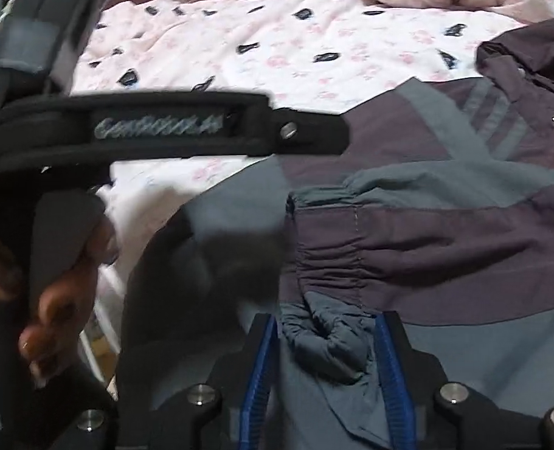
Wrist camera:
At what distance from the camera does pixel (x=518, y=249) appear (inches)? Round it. Roughly 6 in from the viewpoint.
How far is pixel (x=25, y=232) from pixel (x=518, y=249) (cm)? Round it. approx 20 cm
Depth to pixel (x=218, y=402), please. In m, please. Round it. Around 0.08 m.
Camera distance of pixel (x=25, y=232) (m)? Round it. Close to 0.12 m.
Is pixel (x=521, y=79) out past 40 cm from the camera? No.
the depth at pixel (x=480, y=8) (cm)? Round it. I'd say 41 cm.
